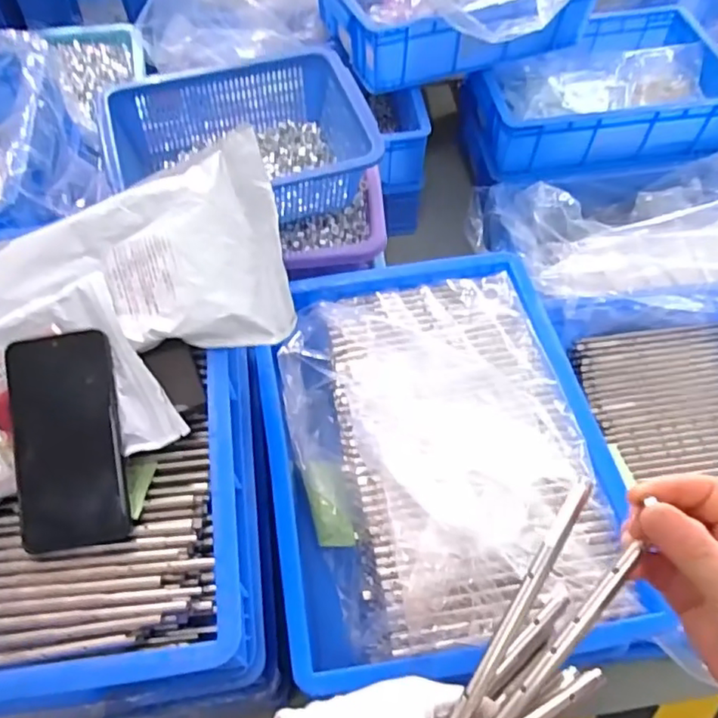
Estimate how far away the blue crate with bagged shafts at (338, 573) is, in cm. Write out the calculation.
Opposite edges: (403, 264), (464, 683)
Actual size parallel to the image plane ≈ 42.3 cm
Apparent size = √((464 - 403)² + (683 - 264)²) = 423 px
Focal length ≈ 590 px
Depth = focal length × actual size / apparent size = 590 × 42.3 / 423 = 59.0 cm
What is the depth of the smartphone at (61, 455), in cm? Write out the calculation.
Opposite edges: (54, 336), (78, 548)
Actual size parallel to the image plane ≈ 16.1 cm
Apparent size = √((78 - 54)² + (548 - 336)²) = 213 px
Depth = focal length × actual size / apparent size = 590 × 16.1 / 213 = 44.6 cm
